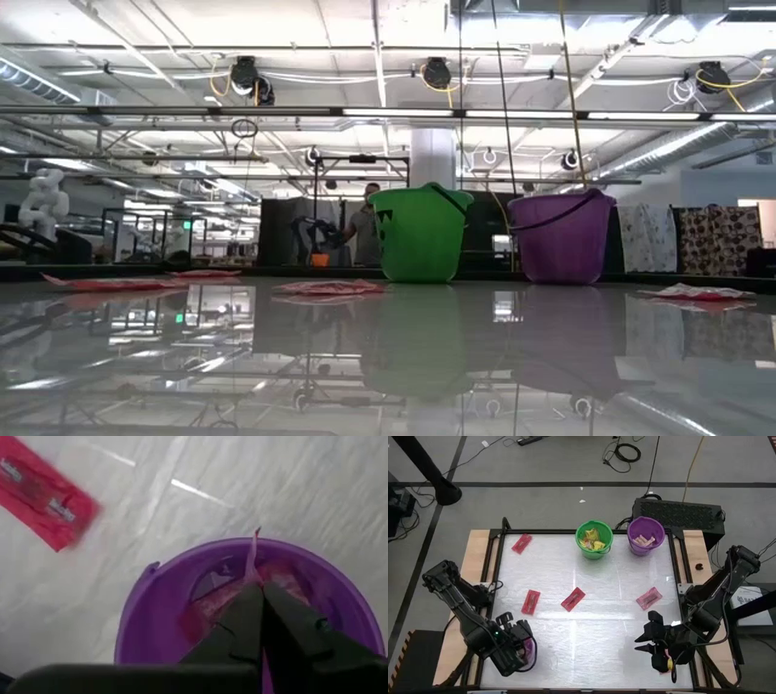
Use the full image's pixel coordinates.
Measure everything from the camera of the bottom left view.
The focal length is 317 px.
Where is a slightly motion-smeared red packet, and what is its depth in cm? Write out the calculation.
Position in the image: (30, 489)
Edges: (15, 515), (53, 467)
Size in the image = sqrt((53 - 15)^2 + (515 - 467)^2) = 61 px
Real size ≈ 5.6 cm
Distance = focal length * real size / size in the image = 317 * 5.6 / 61 = 29.1 cm
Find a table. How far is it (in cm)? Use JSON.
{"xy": [197, 489], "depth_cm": 28.1}
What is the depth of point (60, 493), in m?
0.281
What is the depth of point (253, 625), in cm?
7.2
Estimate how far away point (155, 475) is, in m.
0.280
